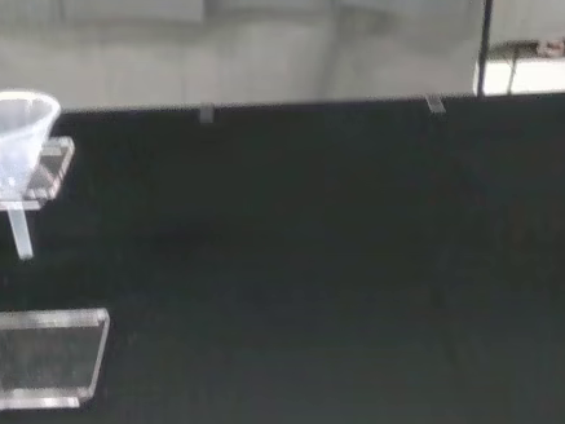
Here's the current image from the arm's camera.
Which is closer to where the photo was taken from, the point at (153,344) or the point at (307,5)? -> the point at (153,344)
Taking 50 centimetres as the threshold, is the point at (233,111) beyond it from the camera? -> yes
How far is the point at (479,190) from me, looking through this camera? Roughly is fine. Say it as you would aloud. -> eighty-six centimetres
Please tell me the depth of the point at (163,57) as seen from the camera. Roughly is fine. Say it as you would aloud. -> one hundred thirty-nine centimetres
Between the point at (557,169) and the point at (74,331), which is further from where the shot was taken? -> the point at (557,169)
